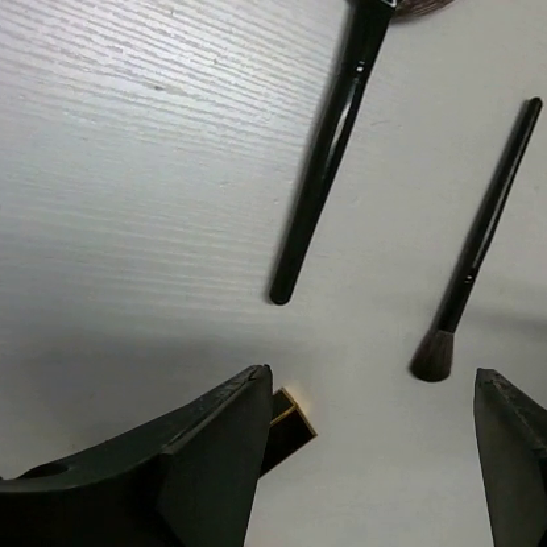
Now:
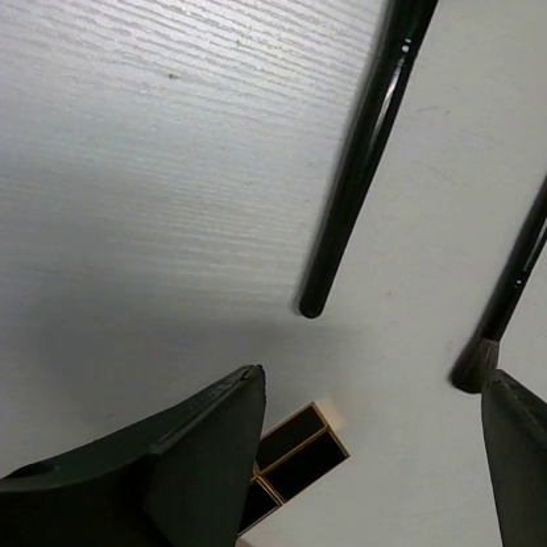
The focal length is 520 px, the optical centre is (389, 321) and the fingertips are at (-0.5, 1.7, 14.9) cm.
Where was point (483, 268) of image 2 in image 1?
[436, 265]
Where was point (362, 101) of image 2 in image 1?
[323, 113]
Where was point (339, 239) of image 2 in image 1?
[304, 232]
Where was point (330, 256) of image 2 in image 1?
[296, 247]
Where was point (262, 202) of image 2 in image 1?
[236, 200]
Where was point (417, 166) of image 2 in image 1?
[373, 172]
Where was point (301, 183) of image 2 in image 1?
[270, 185]
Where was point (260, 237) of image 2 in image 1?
[234, 231]
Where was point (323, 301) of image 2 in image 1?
[291, 289]
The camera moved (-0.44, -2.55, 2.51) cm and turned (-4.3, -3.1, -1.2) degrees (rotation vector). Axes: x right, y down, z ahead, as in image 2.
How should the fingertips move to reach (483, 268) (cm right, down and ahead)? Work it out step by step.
Match in image 1: (436, 265)
Lens distortion: small
Corrected for the turn = (436, 265) rotated by (4.3, 3.1, 1.2) degrees = (467, 226)
Parallax in y = 226 - 268 = -42 px
Pixels from centre = 226 - 321 = -95 px
Depth = (focal length * move down - pixels from centre * move ahead) / parallax = (520 * (-2.55) - (-95) * 2.51) / (-42) = (-1326 - (-238.45)) / (-42) = -1087.55 / (-42) = 25.9 cm
Right of the camera = (x - centre x) * depth / focal length = (483 - 389) * 25.9 / 520 = 4.7 cm
Down from the camera = (y - centre y) * depth / focal length = (268 - 321) * 25.9 / 520 = -2.6 cm
From the fingertips = (right, down, depth) - fingertips = (4.7, -2.6, 25.9) - (-0.5, 1.7, 14.9) = (5.2, -4.3, 11.0) cm
Between the fingers? no
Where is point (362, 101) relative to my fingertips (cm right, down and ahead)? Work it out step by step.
Match in image 1: (323, 113)
Lens distortion: small
Corrected for the turn = (323, 113) rotated by (4.3, 3.1, 1.2) degrees = (355, 66)
Parallax in y = 66 - 101 = -35 px
Pixels from centre = 66 - 321 = -255 px
Depth = (focal length * move down - pixels from centre * move ahead) / parallax = (520 * (-2.55) - (-255) * 2.51) / (-35) = (-1326 - (-640.05)) / (-35) = -685.95 / (-35) = 19.6 cm
Right of the camera = (x - centre x) * depth / focal length = (362 - 389) * 19.6 / 520 = -1.0 cm
Down from the camera = (y - centre y) * depth / focal length = (101 - 321) * 19.6 / 520 = -8.3 cm
From the fingertips = (right, down, depth) - fingertips = (-1.0, -8.3, 19.6) - (-0.5, 1.7, 14.9) = (-0.5, -10.0, 4.7) cm
Between the fingers? no
